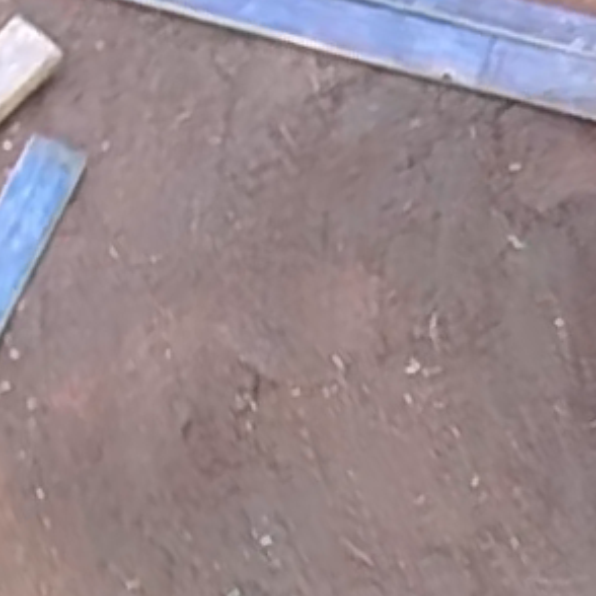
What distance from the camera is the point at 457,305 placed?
0.593m

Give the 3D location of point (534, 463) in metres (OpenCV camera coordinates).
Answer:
(0.111, 0.079, 0.556)

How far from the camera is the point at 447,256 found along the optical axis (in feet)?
1.987

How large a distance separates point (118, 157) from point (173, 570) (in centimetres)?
23.0

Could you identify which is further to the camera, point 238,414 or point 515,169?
point 515,169

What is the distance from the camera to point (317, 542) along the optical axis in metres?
0.524

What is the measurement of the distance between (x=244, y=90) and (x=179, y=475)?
22.7 centimetres

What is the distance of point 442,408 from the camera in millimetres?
567

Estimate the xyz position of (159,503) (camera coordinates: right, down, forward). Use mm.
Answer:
(-64, 95, 528)

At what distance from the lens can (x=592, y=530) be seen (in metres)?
0.541

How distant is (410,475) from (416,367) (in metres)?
0.057

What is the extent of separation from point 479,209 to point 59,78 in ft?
0.775

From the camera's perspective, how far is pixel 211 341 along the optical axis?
0.568 metres

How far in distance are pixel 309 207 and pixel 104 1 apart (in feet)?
0.571

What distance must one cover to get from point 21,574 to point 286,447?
0.137 meters

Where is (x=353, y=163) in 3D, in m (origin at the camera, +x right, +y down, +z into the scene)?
(0.029, -0.071, 0.627)

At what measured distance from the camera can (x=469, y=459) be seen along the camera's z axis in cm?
55.5

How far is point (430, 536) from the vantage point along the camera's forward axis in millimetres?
535

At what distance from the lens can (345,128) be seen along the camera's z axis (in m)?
0.635

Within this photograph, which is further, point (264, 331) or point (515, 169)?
point (515, 169)
